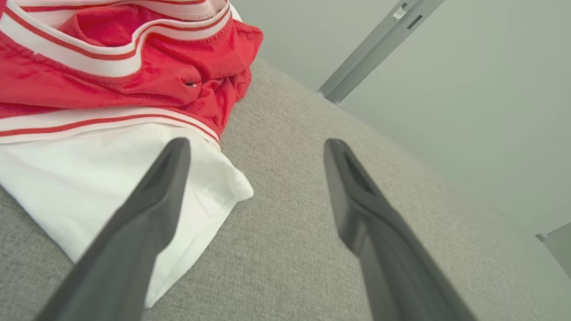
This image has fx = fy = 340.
Would you say point column 127, row 59 lies more than 9 centimeters from where the camera is?
Yep
Determine the additional camera distance of point column 450, row 238 over point column 107, row 16.
20.9 centimeters
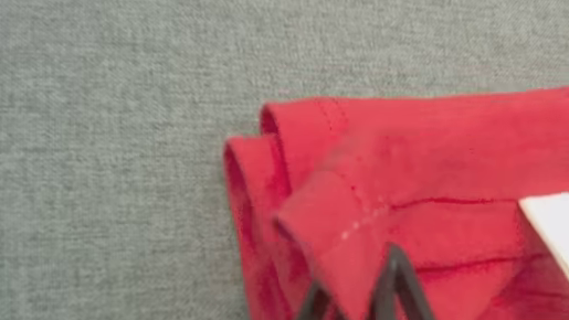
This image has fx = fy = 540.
Would you say point column 535, row 257 lies more than 20 centimeters from where the camera is?
Nope
Determine the additional camera distance of point column 295, row 60 over point column 109, row 254.
3.1 centimeters
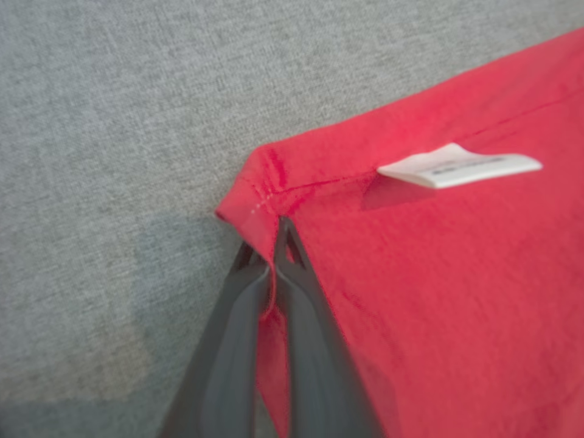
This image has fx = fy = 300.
Would you say point column 551, row 299 lies more than 20 centimeters from where the camera is?
Nope
